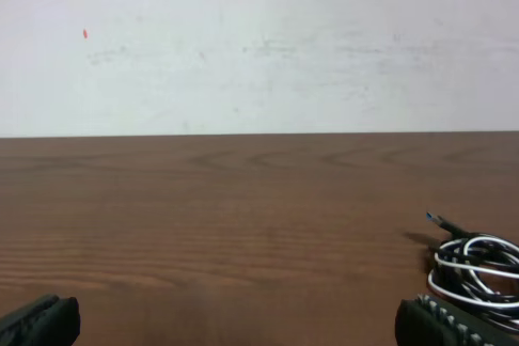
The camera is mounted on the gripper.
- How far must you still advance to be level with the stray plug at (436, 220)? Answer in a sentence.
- In the gripper's forward direction, the gap from the tips to the stray plug at (436, 220) measures 10.0 in.
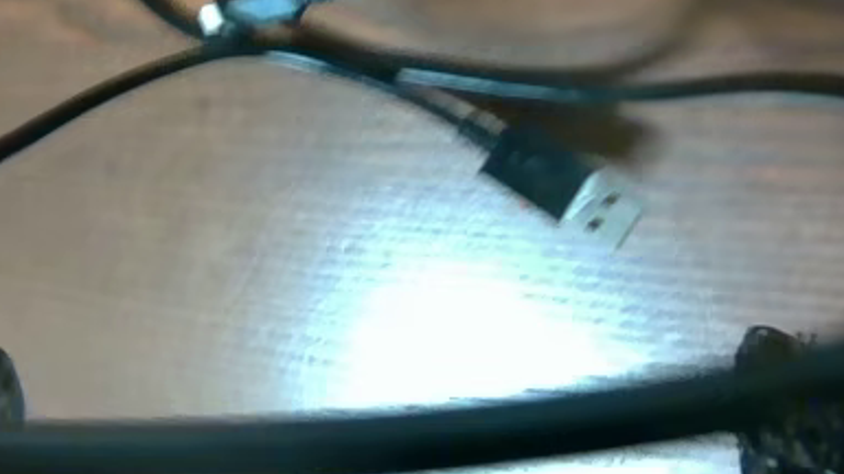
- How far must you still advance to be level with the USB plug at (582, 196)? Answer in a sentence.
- In the gripper's forward direction, the gap from the tips to the USB plug at (582, 196) measures 2.8 in.
